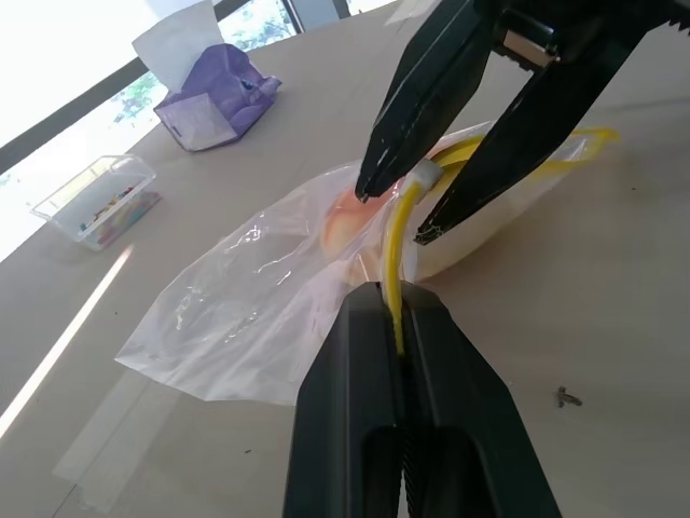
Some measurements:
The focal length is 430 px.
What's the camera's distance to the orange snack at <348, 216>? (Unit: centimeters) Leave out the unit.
17.0
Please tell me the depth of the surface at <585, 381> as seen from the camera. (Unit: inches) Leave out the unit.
5.5
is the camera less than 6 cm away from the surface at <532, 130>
No
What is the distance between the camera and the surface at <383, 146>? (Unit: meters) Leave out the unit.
0.107
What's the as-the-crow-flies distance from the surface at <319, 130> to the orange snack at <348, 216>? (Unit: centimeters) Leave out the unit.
23.8
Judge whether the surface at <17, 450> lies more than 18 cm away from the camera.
Yes
